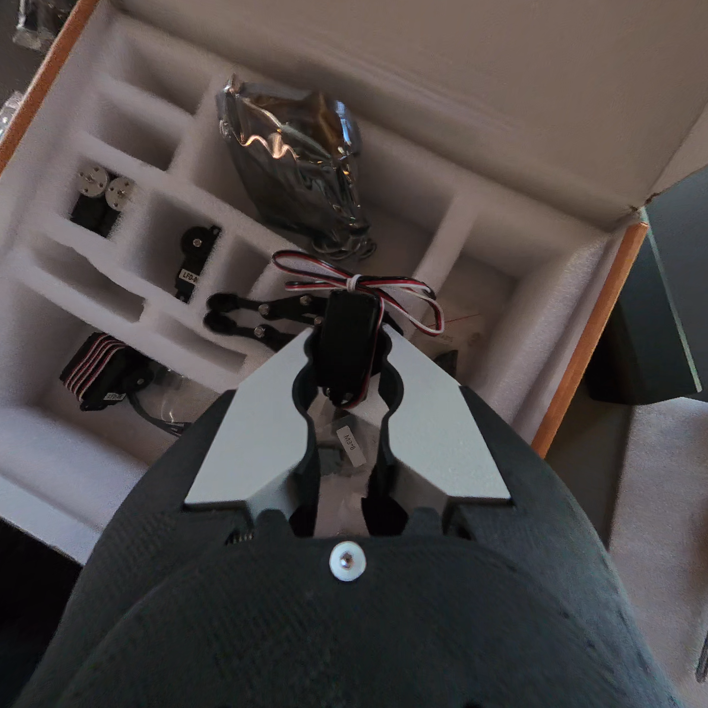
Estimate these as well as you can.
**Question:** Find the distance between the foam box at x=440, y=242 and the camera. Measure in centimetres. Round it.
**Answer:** Somewhere near 17 centimetres.

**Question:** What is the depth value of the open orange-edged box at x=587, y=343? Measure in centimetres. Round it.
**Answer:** 15 centimetres, roughly.

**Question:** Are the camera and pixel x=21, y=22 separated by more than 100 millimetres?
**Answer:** yes

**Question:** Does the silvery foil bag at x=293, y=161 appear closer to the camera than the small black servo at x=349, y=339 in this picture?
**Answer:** no

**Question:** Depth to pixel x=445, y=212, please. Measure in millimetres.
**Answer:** It's 180 millimetres away.

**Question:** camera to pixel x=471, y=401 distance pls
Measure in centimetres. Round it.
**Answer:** The depth is 9 centimetres.

